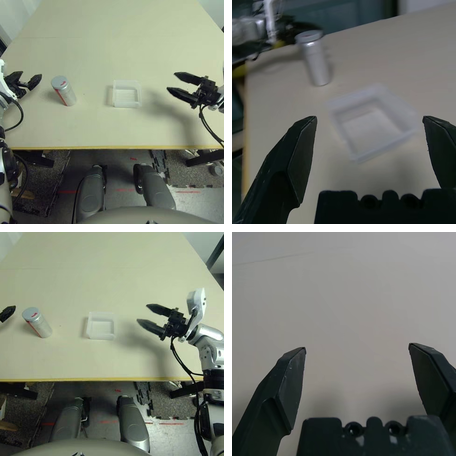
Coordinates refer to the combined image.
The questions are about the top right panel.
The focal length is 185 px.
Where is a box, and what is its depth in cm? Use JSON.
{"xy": [369, 121], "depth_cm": 29.3}
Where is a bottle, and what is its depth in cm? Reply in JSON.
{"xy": [315, 58], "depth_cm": 39.1}
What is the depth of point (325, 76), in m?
0.418
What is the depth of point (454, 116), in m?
0.269
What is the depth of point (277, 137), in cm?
29.6
